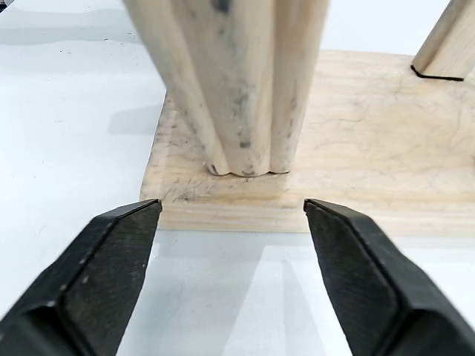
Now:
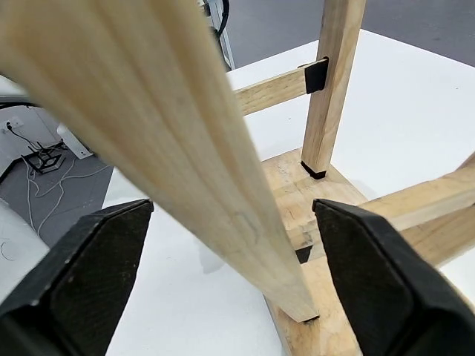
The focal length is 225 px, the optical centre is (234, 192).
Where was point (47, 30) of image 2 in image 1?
out of view
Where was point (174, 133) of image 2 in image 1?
moved
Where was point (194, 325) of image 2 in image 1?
[54, 245]
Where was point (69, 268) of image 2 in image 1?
on the gripper
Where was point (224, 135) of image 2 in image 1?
moved
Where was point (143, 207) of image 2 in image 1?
on the gripper
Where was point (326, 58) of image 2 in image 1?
out of view
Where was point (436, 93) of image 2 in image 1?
out of view
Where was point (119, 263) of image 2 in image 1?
on the gripper
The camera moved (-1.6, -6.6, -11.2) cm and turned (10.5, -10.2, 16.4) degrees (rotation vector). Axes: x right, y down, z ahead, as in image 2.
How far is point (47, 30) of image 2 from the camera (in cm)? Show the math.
In image 1: out of view, so can't triangulate
Depth by eye ≈ 3.5 cm
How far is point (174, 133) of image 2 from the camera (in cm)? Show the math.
In image 1: it moved, so can't triangulate
Depth by eye ≈ 5.2 cm
